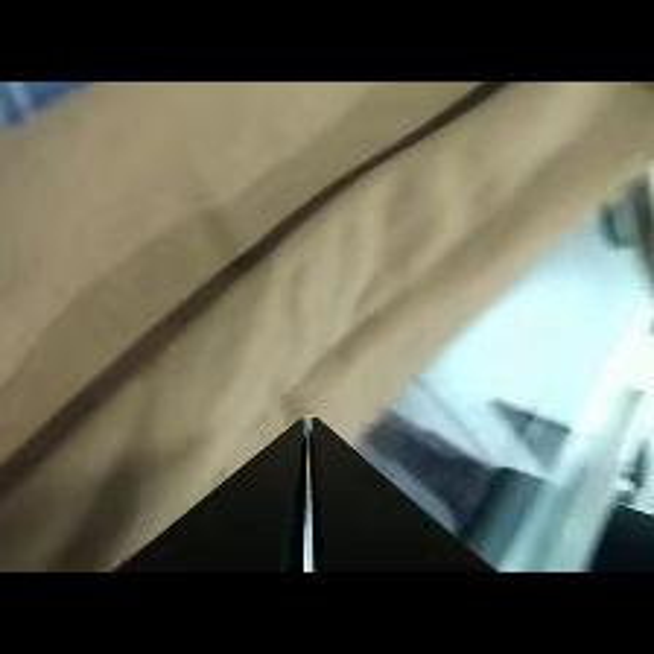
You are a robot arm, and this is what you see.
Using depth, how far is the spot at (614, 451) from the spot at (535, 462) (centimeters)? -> Estimated: 18.1cm.
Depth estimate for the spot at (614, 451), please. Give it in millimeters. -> Approximately 644mm.
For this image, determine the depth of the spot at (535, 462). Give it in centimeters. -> Approximately 50.7cm.
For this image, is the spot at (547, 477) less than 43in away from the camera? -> Yes.
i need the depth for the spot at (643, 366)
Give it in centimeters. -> Its depth is about 69.8cm.
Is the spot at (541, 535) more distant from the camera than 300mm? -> Yes.
